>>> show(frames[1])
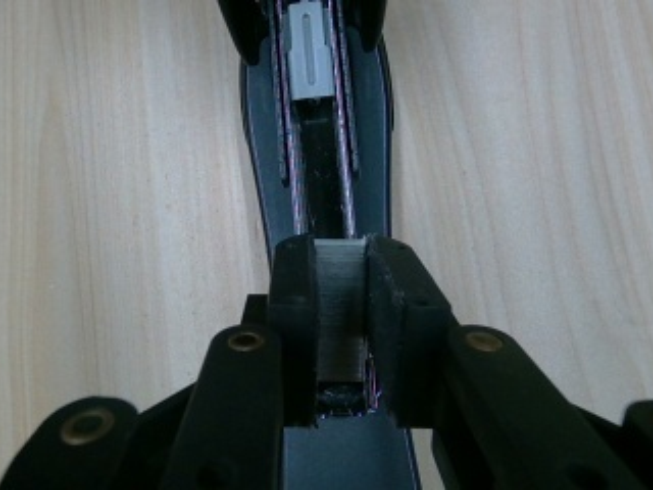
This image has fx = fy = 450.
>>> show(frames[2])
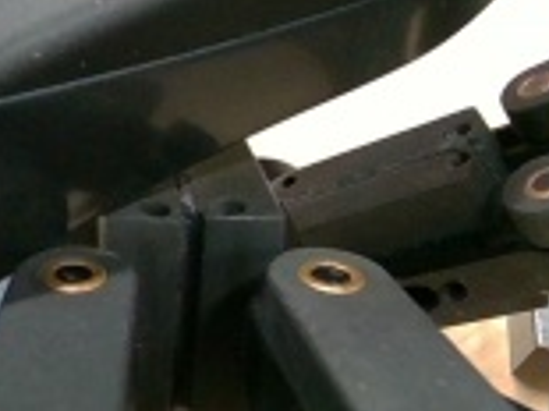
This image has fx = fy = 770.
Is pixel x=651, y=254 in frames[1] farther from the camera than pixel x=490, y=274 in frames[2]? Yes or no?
yes
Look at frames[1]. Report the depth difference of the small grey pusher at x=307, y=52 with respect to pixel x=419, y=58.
approximately -4.2 cm
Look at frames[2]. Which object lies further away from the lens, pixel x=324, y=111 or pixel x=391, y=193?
pixel x=324, y=111
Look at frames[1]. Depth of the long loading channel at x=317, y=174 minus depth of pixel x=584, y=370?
approximately -2.5 cm
